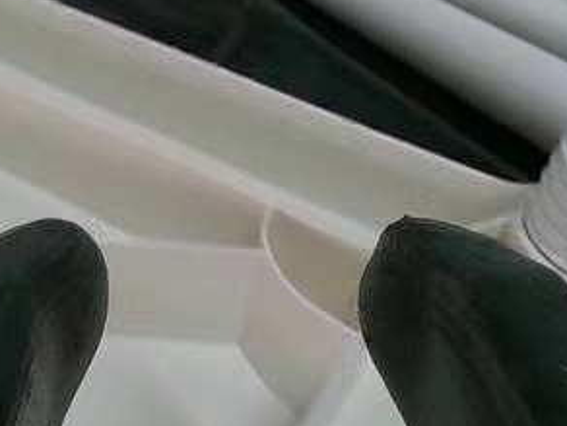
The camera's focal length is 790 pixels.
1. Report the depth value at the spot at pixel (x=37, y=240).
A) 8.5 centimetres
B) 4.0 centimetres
A
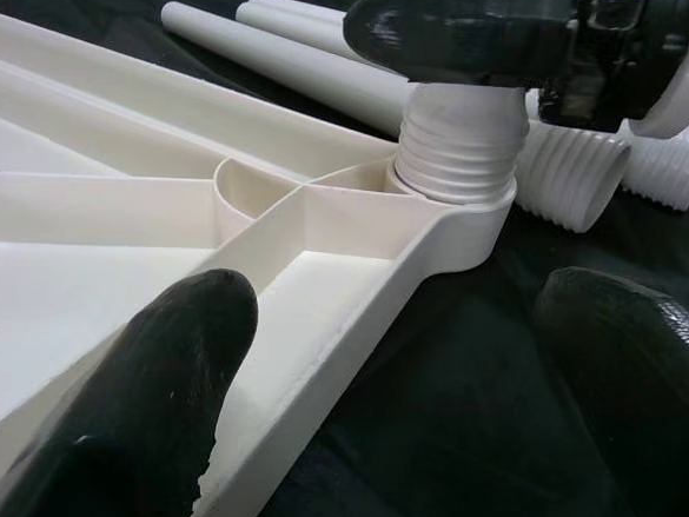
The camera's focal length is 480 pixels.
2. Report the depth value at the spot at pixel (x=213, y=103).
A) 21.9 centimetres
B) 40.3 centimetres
A
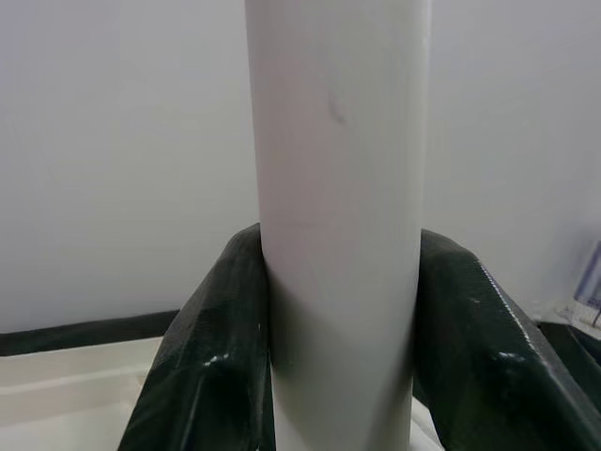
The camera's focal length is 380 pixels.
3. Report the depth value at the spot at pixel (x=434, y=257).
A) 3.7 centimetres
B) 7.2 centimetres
B
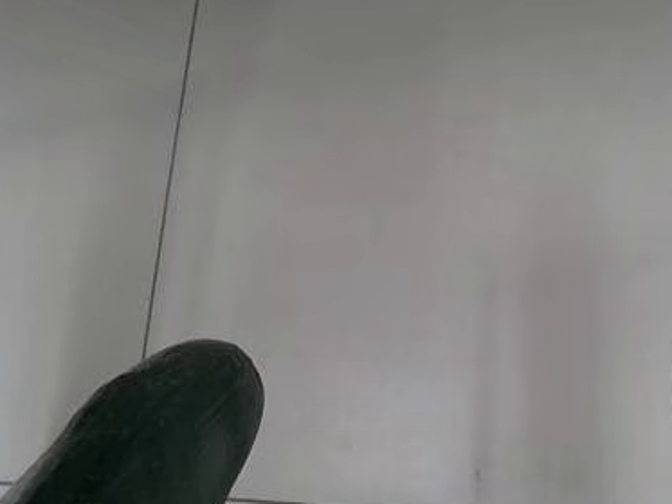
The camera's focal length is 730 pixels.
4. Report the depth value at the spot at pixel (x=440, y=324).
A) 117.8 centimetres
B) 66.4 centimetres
B
